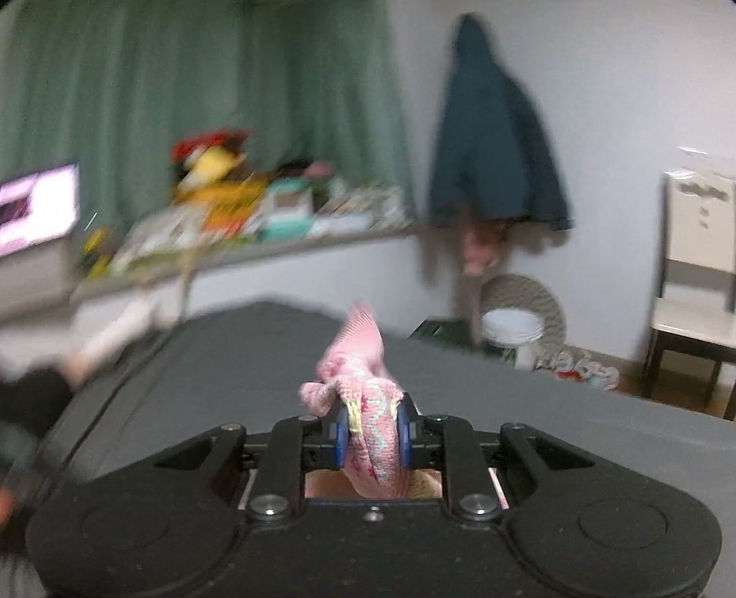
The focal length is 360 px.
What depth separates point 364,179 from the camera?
147.5 cm

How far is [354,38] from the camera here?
1.279 m

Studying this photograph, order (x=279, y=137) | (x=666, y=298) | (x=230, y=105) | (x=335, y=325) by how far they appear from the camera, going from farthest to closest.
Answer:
(x=279, y=137)
(x=230, y=105)
(x=666, y=298)
(x=335, y=325)

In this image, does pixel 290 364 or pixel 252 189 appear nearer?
pixel 290 364

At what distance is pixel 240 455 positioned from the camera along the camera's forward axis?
7.9cm

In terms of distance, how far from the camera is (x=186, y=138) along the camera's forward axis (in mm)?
1236

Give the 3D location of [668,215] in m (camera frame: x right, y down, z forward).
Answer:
(1.165, -0.347, 1.003)

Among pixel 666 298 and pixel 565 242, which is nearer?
pixel 666 298

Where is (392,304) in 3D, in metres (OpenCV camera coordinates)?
(0.103, 0.021, 1.482)

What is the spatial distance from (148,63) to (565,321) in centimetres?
214.6

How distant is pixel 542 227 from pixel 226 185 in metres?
1.334

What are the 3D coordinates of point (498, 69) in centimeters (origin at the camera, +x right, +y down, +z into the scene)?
(51.6, -93.5, 116.0)

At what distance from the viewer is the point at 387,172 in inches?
54.37

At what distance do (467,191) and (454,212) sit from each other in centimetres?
10.3

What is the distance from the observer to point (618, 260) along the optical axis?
1.256m

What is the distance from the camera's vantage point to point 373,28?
1205mm

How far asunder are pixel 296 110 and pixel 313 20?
498mm

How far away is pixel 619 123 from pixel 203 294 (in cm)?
167.0

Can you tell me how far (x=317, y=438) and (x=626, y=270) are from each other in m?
1.610

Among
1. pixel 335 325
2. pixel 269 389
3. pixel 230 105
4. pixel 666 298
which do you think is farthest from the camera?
pixel 230 105

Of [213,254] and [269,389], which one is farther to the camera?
[213,254]

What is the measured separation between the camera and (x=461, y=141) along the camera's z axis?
115.7 centimetres

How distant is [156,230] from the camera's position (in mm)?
974
